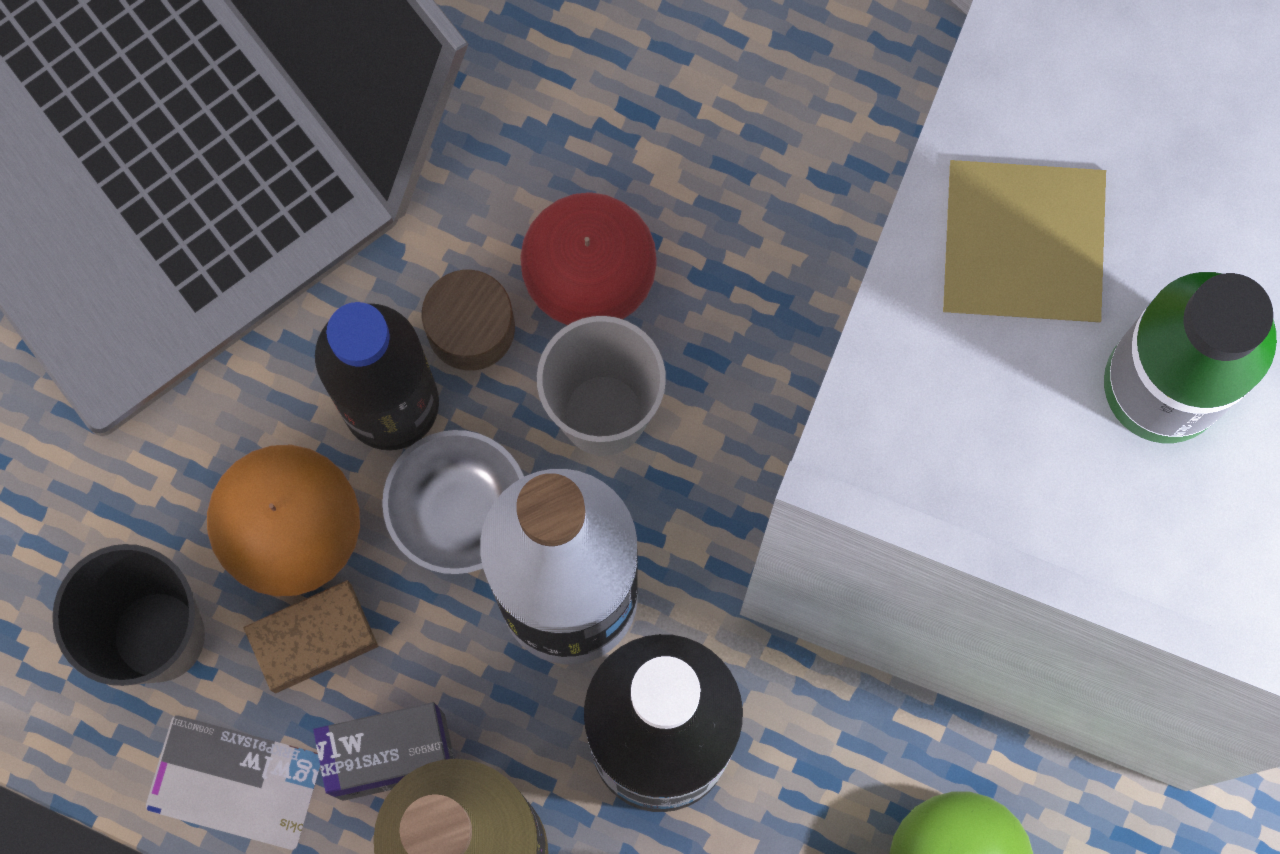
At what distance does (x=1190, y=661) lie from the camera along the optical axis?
102.2cm

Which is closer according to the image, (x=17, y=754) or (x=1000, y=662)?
(x=1000, y=662)

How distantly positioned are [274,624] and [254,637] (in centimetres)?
1.3

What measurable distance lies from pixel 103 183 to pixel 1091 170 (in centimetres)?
62.7

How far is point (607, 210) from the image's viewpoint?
139.0cm

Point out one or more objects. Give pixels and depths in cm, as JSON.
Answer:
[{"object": "cylinder", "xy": [468, 319], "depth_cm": 140.7}, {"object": "bottle", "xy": [1191, 356], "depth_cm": 94.2}]

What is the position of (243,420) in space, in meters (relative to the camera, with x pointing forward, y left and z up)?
(1.432, 0.223, 0.004)

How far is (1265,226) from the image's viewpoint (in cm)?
105.7

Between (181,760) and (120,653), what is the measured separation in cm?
6.8

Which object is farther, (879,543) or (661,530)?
(661,530)

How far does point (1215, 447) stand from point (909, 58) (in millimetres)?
494

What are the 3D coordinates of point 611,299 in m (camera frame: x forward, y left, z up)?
(1.387, 0.016, 0.069)

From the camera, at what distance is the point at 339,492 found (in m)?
1.363

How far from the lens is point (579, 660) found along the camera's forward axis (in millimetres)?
1390

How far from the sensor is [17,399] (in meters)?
1.434

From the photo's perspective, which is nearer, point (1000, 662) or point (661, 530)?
point (1000, 662)

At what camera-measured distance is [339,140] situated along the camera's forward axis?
4.731 feet

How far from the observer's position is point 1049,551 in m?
1.030
